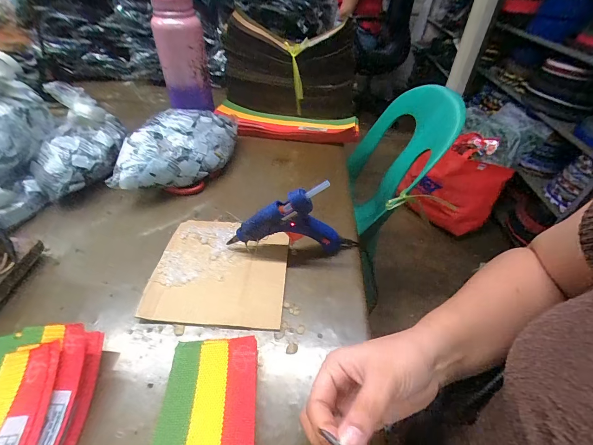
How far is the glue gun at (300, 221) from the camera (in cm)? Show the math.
Opposite edges: (227, 242), (357, 245)
Real size ≈ 16.1 cm
Size in the image = √((357 - 227)² + (245 - 242)²) = 130 px
Focal length ≈ 290 px
Depth = focal length × real size / size in the image = 290 × 16.1 / 130 = 35.9 cm
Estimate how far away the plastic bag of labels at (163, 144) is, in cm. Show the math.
Opposite edges: (120, 149), (236, 144)
Real size ≈ 19.2 cm
Size in the image = √((236 - 120)² + (149 - 144)²) = 116 px
Depth = focal length × real size / size in the image = 290 × 19.2 / 116 = 48.0 cm
